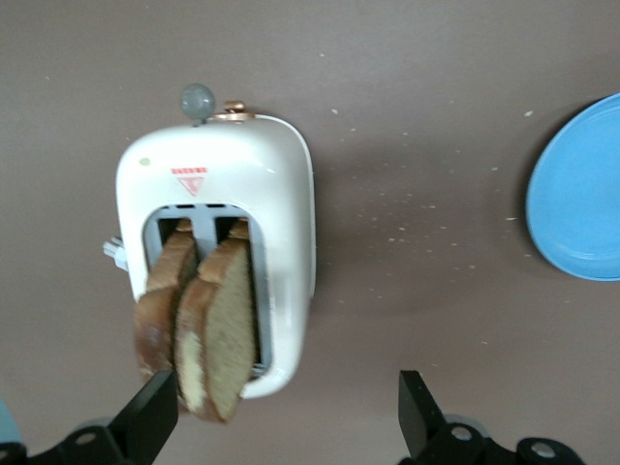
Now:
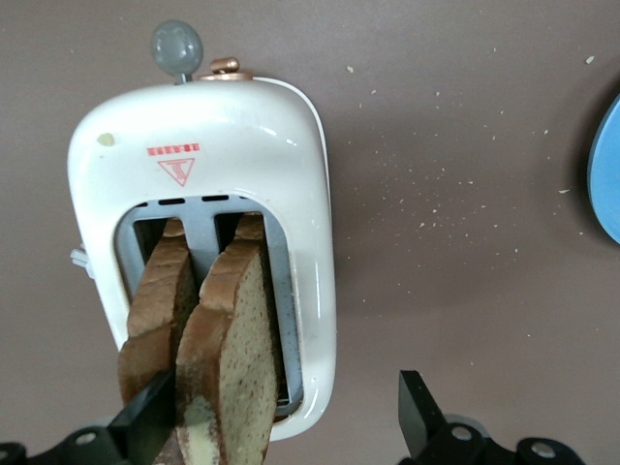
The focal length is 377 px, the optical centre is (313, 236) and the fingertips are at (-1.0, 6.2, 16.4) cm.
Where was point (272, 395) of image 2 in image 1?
[249, 358]
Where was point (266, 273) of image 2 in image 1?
[250, 264]
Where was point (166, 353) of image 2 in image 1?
[168, 303]
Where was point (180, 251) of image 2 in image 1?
[187, 240]
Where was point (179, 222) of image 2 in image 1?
[189, 221]
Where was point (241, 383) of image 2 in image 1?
[222, 333]
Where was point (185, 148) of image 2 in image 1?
[197, 170]
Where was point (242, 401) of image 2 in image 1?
[223, 347]
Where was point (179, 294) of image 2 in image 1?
[183, 268]
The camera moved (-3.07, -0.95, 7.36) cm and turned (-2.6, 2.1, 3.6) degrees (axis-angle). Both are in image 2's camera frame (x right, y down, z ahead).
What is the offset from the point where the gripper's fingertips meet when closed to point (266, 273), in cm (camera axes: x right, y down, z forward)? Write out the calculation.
In image 1: (250, 264)
Lens distortion: small
With the camera's turn undone = (250, 264) rotated by (2.6, -2.1, -3.6) degrees = (237, 251)
Disparity in x = 237 - 266 = -29 px
Pixels from centre = 237 - 313 = -76 px
Depth = (focal length * move right - pixels from centre * move ahead) / disparity = (377 * (-3.07) - (-76) * 7.36) / (-29) = (-1157.39 - (-559.36)) / (-29) = -598.03 / (-29) = 20.6 cm
Right of the camera = (x - centre x) * depth / focal length = (266 - 313) * 20.6 / 377 = -2.6 cm
Down from the camera = (y - centre y) * depth / focal length = (273 - 236) * 20.6 / 377 = 2.0 cm
Offset = (right, down, depth) - fingertips = (-2.6, 2.0, 20.6) - (-1.0, 6.2, 16.4) = (-1.6, -4.2, 4.2) cm
Between the fingers? no
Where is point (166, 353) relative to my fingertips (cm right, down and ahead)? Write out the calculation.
In image 1: (168, 303)
Lens distortion: small
With the camera's turn undone = (168, 303) rotated by (2.6, -2.1, -3.6) degrees = (157, 296)
Disparity in y = 296 - 353 = -57 px
Pixels from centre = 296 - 236 = 60 px
Depth = (focal length * move down - pixels from centre * move ahead) / disparity = (377 * (-0.95) - 60 * 7.36) / (-57) = (-358.15 - 441.6) / (-57) = -799.75 / (-57) = 14.0 cm
Right of the camera = (x - centre x) * depth / focal length = (166 - 313) * 14.0 / 377 = -5.5 cm
Down from the camera = (y - centre y) * depth / focal length = (353 - 236) * 14.0 / 377 = 4.3 cm
Offset = (right, down, depth) - fingertips = (-5.5, 4.3, 14.0) - (-1.0, 6.2, 16.4) = (-4.5, -1.9, -2.4) cm
Between the fingers? no
